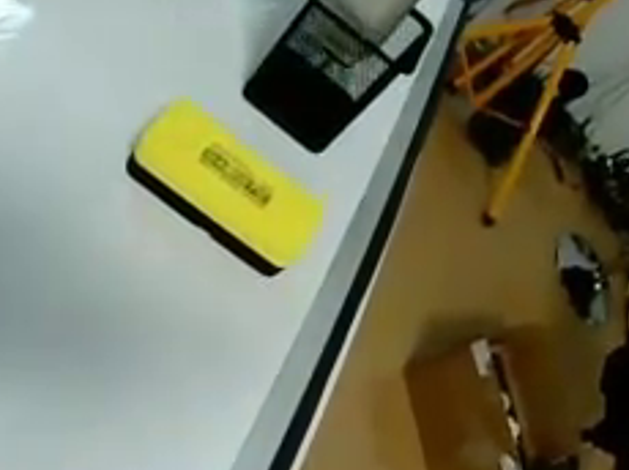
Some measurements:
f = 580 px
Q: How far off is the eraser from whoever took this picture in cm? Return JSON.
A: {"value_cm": 31.4}
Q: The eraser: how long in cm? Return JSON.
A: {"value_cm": 11.4}
